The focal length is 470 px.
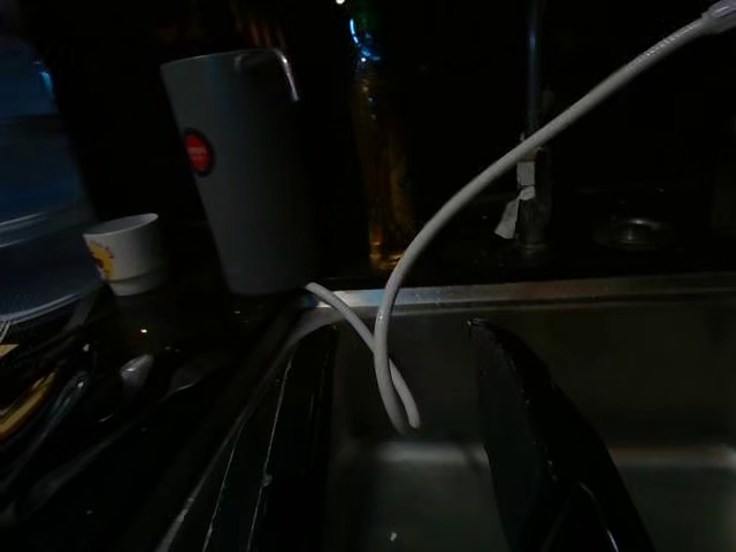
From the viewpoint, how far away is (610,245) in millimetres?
480

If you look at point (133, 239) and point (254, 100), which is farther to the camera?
point (133, 239)

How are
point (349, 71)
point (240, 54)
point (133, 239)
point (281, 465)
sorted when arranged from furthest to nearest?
point (133, 239) > point (349, 71) > point (240, 54) > point (281, 465)

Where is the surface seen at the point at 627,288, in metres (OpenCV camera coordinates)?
(0.249, 0.020, 0.447)

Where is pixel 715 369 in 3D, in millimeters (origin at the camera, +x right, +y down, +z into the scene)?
(329, 98, 439)

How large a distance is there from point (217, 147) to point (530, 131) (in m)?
0.299

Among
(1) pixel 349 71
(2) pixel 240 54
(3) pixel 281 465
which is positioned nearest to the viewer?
(3) pixel 281 465

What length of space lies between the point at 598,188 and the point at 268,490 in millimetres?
537

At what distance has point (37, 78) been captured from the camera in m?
0.537

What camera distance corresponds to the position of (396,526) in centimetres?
46.1

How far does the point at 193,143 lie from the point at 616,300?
1.415ft

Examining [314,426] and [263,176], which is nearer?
[314,426]

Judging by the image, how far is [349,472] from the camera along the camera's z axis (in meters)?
0.503

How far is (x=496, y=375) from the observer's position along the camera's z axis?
0.090 metres

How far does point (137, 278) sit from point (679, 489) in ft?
2.025

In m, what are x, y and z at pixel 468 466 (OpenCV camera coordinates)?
(0.109, 0.219, 0.510)

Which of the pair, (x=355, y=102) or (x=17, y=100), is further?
(x=17, y=100)

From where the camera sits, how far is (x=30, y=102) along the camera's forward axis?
537mm

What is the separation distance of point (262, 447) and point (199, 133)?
1.381 ft

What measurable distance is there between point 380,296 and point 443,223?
15.1 centimetres

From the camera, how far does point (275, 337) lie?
449 millimetres

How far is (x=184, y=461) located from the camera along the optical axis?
30.0 centimetres

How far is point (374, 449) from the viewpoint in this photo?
0.519m
